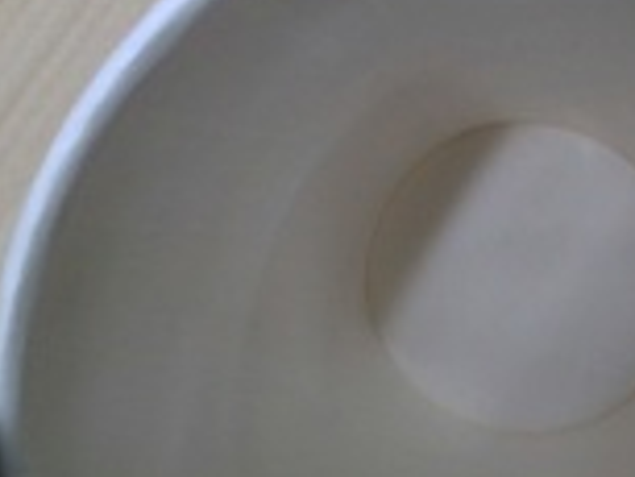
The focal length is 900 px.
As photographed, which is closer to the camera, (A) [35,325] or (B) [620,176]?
(A) [35,325]

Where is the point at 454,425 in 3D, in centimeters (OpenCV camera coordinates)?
(2.5, 3.4, 15.9)

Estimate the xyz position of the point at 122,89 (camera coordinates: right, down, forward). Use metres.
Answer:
(-0.014, -0.011, 0.067)

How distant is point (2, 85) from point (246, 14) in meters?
0.14

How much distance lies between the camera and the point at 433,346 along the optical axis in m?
0.17

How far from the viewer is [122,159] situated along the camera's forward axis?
0.234 ft

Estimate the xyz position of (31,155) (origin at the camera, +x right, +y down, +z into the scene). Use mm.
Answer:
(-60, -17, 195)

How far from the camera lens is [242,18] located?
7.0 centimetres

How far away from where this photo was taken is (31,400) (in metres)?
0.07

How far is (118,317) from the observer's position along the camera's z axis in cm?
8.0

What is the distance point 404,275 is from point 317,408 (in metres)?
0.06

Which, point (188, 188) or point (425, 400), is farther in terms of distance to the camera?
point (425, 400)

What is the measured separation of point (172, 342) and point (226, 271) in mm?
10

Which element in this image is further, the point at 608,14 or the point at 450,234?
the point at 450,234

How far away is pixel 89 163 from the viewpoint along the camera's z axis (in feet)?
0.22

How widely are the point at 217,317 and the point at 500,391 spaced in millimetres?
92

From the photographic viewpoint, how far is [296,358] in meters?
0.12

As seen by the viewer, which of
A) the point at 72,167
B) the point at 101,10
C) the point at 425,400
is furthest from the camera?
the point at 101,10

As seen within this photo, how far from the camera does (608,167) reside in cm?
16.6

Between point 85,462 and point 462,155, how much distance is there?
10.9cm

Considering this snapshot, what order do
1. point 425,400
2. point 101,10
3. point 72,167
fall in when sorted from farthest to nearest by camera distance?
point 101,10 > point 425,400 > point 72,167

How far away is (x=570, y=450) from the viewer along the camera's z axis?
0.491 feet
